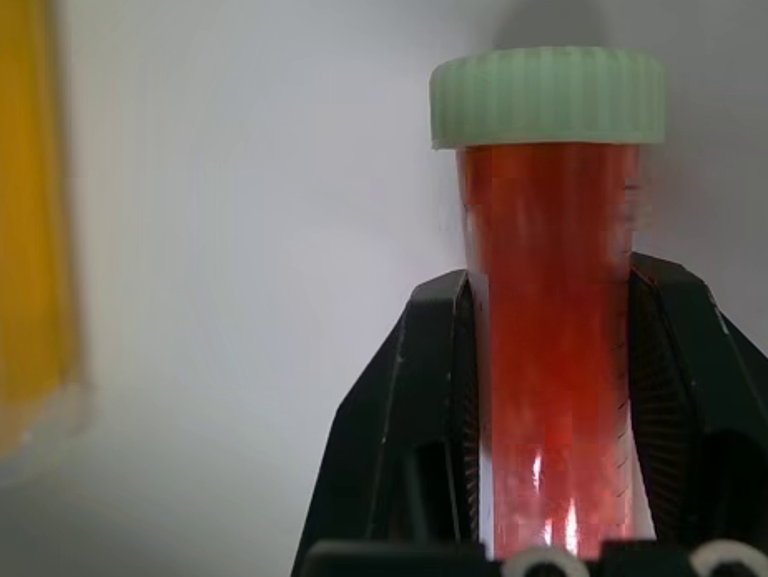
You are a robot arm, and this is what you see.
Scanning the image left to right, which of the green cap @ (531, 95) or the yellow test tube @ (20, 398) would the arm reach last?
the green cap
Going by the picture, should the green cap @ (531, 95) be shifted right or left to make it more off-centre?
right
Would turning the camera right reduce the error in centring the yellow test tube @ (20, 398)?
no
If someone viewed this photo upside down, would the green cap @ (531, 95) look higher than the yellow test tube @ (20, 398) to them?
no
